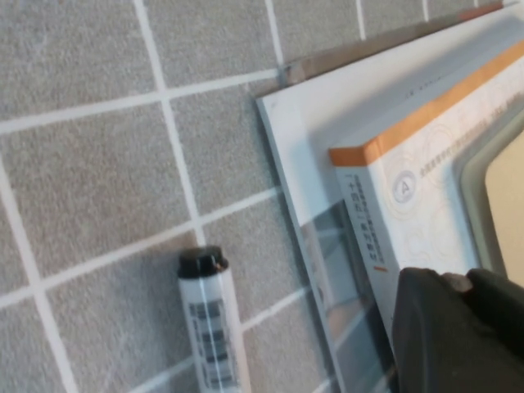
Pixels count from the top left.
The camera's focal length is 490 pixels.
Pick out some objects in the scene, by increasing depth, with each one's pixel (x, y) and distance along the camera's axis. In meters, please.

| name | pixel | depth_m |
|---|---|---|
| white marker | [206, 285] | 0.137 |
| white book | [302, 121] | 0.175 |
| white orange box | [396, 174] | 0.181 |
| beige green case | [472, 178] | 0.205 |
| beige green case | [504, 184] | 0.208 |

